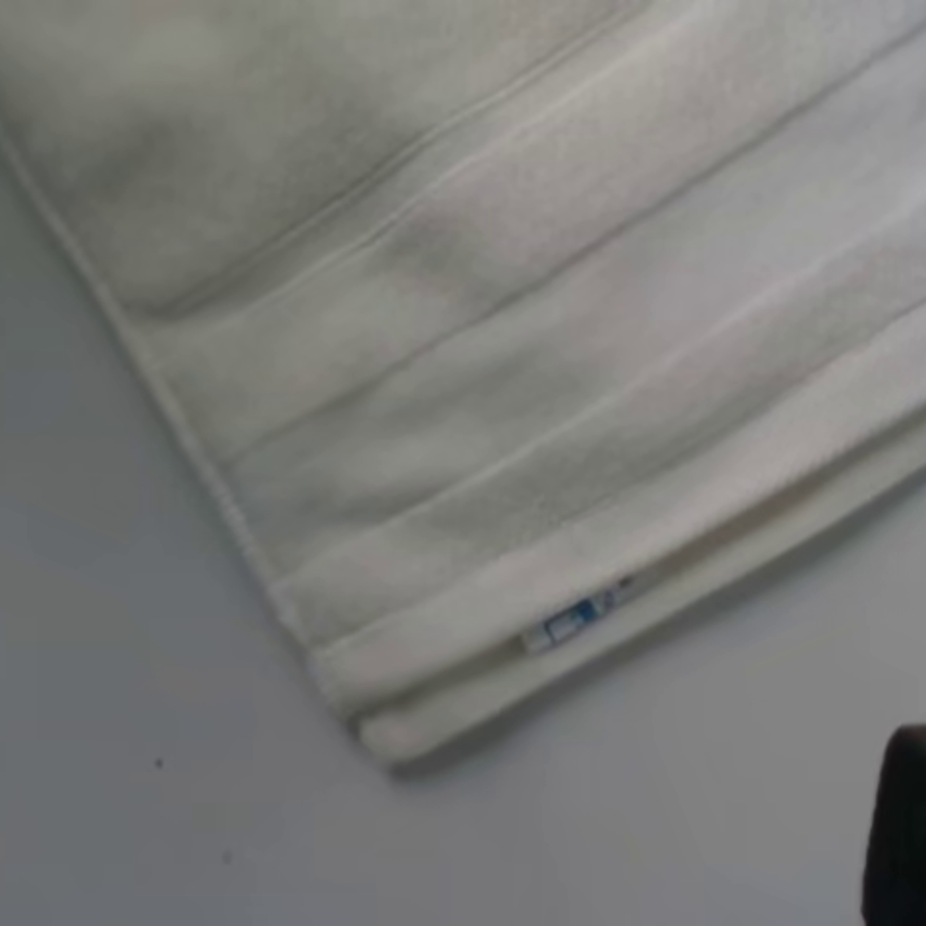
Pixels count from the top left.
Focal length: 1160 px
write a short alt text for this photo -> close-up of the corner of a creased off-white cloth with a little blue-marked tag, lying on a smooth grey-white surface.
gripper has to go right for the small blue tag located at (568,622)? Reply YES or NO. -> YES
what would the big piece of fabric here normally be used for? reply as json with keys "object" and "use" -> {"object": "folded cloth, possibly a towel or napkin", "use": "wiping or drying things"}
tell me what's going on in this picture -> a pale, off-white cloth with several creases or folds lies on a plain grey-white surface, with one corner pointing toward the bottom. a small tag with blue markings peeks out along its lower edge. a dark shape, probably part of the gripper, shows at the bottom right.
